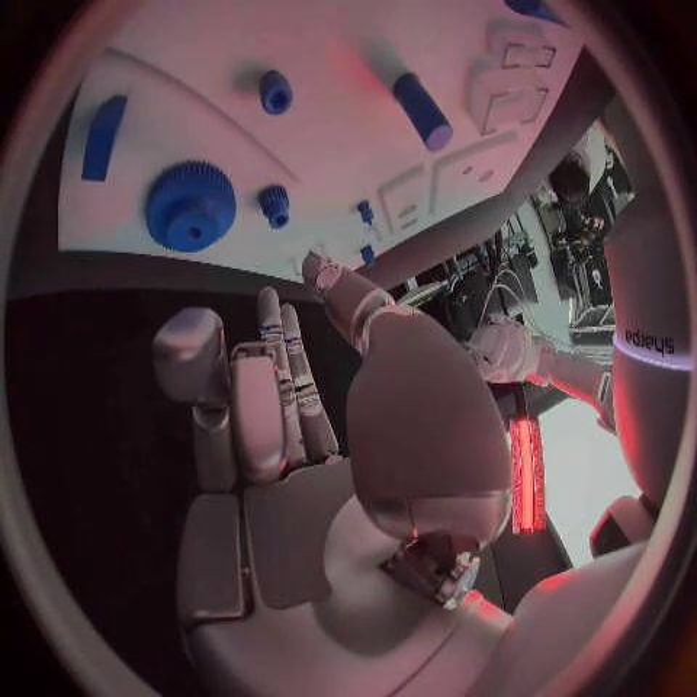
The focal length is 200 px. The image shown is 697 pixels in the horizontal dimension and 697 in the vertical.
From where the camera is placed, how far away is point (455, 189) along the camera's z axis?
201mm

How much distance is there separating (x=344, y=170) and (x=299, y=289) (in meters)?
0.248

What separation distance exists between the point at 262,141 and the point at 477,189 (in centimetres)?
28.7

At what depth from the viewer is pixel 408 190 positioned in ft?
0.593

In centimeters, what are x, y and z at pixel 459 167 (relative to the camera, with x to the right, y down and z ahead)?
(12.8, -16.0, 15.8)

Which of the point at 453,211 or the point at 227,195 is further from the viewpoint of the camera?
the point at 453,211

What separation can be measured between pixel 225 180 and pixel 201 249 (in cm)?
4.2

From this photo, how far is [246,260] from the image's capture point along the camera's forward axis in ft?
0.625

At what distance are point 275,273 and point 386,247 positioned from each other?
197mm

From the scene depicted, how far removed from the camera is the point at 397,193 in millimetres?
181

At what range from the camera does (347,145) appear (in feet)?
0.361

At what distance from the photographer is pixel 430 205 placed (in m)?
0.226

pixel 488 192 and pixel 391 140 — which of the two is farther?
pixel 488 192

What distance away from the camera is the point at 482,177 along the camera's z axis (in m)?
0.181

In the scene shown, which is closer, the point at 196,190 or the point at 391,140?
the point at 196,190

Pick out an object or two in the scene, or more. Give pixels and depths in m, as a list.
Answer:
- blue gear (189, 204): 0.080 m

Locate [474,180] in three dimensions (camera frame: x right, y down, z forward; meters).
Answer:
(0.172, -0.177, 0.187)

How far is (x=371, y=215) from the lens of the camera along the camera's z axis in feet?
0.625
